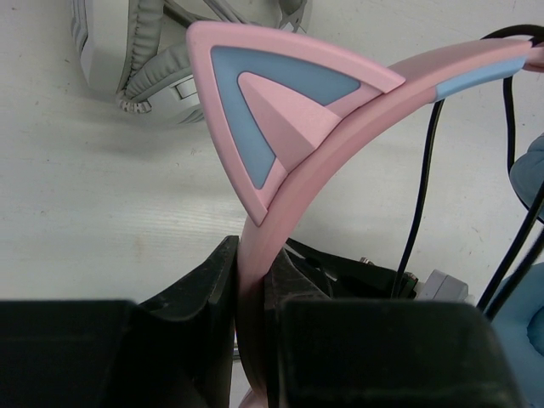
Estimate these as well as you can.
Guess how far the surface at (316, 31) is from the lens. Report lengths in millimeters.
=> The surface at (316, 31) lies at roughly 338 mm from the camera.
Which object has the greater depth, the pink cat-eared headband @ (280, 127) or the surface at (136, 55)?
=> Of the pink cat-eared headband @ (280, 127) and the surface at (136, 55), the one farther from the camera is the surface at (136, 55).
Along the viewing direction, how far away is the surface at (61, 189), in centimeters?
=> The surface at (61, 189) appears at a camera distance of 29.4 cm.
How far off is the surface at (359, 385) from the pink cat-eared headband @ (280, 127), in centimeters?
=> The actual distance between the pink cat-eared headband @ (280, 127) and the surface at (359, 385) is close to 6.6 cm.
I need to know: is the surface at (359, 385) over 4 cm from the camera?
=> No
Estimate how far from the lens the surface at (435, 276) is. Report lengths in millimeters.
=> The surface at (435, 276) sits 235 mm from the camera.
